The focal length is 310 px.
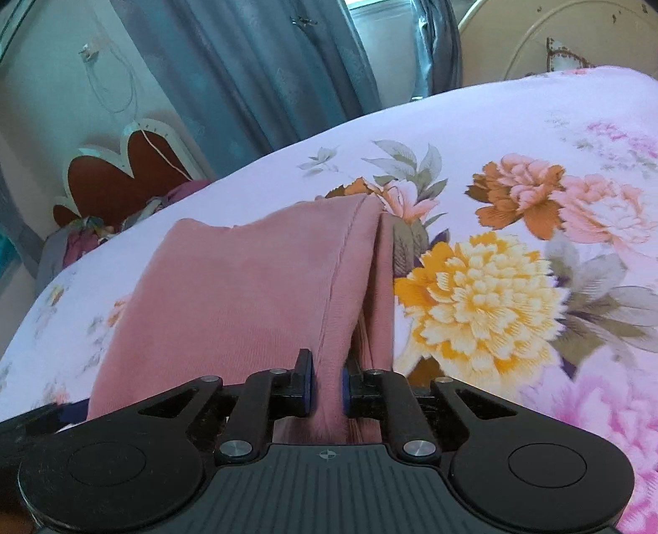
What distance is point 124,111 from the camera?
1228 millimetres

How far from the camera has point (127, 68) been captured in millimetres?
1067

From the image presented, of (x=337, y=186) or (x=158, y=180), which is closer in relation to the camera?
(x=337, y=186)

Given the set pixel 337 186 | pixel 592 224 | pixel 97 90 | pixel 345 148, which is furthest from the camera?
pixel 97 90

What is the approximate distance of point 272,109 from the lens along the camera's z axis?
1.18 meters

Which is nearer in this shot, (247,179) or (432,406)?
(432,406)

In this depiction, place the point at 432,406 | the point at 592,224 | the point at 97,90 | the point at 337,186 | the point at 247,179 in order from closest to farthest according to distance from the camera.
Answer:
the point at 432,406 < the point at 592,224 < the point at 337,186 < the point at 247,179 < the point at 97,90

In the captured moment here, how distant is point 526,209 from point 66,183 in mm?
2315

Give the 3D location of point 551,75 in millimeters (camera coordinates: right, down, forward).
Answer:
(376, -332, 354)

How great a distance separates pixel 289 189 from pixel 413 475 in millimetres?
358

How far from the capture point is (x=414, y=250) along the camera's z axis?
0.23 metres

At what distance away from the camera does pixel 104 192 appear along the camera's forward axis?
1516 mm

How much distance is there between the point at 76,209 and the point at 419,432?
2386mm

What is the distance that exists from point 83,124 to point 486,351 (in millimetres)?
2048

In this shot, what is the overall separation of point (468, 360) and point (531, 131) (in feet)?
0.91

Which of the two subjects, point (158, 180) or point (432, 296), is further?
point (158, 180)

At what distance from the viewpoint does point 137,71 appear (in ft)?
3.56

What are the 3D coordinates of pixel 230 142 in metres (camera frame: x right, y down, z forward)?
(-0.437, -0.560, 1.269)

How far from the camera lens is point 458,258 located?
210 mm

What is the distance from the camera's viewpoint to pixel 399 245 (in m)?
0.24

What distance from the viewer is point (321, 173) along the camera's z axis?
366mm

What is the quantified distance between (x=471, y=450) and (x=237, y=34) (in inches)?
53.80

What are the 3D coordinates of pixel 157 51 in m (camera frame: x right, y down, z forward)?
(-0.730, -0.940, 0.953)
